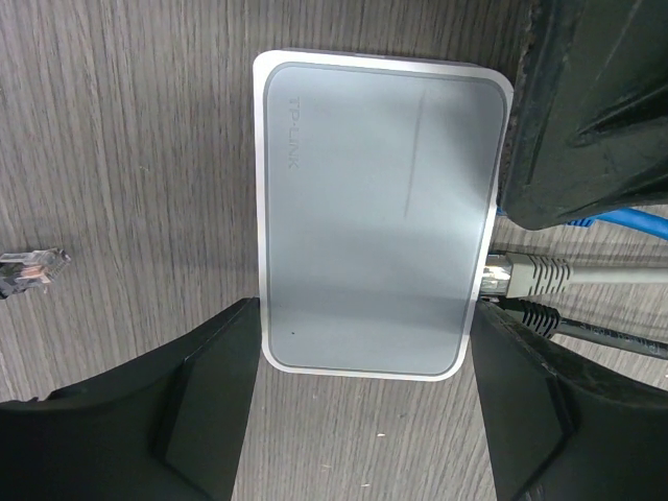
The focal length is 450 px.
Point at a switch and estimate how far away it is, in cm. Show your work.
Pixel: (378, 209)
Opposite edges: (257, 209), (493, 226)
Size in pixels = √((493 − 257)² + (226 − 209)²) = 237 px
Actual size ≈ 6.9 cm
Depth = focal length × actual size ÷ size in pixels = 450 × 6.9 ÷ 237 = 13.1 cm
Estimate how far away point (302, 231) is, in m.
0.13
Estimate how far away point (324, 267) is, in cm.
13.8
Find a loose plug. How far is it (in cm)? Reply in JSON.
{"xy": [18, 273], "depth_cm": 14.4}
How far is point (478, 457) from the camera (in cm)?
21.0
